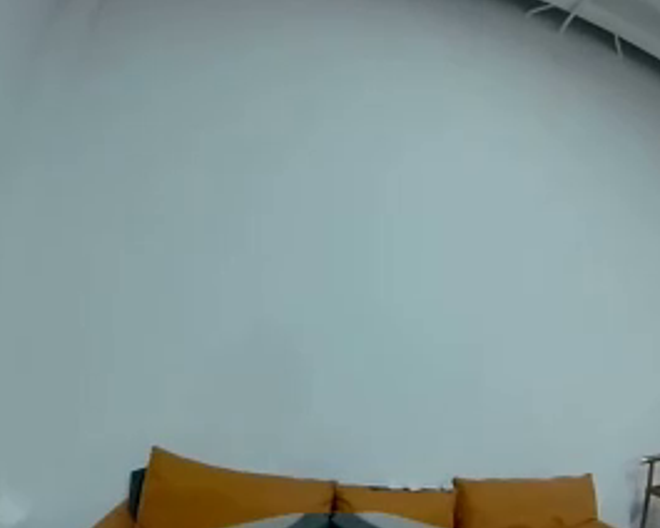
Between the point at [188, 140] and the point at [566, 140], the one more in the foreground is the point at [188, 140].
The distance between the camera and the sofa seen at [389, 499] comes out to 3 ft.
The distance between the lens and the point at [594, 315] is 4 ft.
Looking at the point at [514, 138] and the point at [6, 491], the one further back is the point at [514, 138].
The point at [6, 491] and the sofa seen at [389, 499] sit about 4 ft from each other.
